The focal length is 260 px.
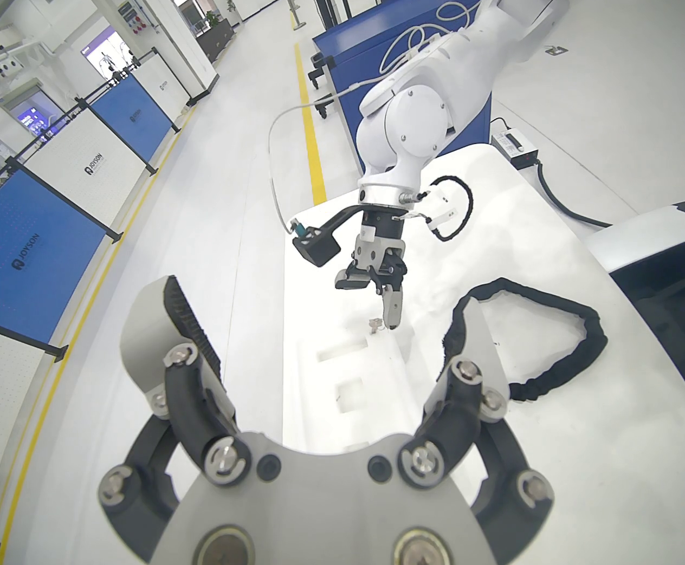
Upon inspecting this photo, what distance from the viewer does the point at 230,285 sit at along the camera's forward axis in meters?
1.659

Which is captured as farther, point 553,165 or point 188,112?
point 188,112

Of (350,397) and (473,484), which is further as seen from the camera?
(350,397)

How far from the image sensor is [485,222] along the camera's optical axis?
55.3 cm

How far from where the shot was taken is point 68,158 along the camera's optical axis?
7.992 feet

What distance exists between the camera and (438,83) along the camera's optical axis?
0.925 feet

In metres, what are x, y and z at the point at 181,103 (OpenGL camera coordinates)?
(-3.032, 3.392, -4.578)

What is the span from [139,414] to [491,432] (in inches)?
74.74

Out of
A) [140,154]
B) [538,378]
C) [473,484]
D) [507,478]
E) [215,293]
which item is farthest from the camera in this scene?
[140,154]

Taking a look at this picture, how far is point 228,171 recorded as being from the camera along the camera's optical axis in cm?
261.8

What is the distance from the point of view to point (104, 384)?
1.597 meters

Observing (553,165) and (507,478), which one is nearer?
(507,478)

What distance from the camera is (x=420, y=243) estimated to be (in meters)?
0.582

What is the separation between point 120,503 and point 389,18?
1.385 meters

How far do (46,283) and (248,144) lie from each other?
2.395 meters

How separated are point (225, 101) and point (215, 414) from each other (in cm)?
566.0

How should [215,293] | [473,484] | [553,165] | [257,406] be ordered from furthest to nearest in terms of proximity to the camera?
[215,293]
[553,165]
[257,406]
[473,484]

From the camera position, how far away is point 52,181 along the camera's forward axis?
2.251m

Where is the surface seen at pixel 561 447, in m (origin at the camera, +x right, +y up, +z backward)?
(0.282, -0.212, -0.322)

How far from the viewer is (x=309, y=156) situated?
221.1 centimetres

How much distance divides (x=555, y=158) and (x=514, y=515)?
1808mm

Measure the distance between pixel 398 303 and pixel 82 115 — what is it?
4410 mm

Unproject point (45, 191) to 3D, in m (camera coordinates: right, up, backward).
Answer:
(-2.876, 0.892, -2.163)
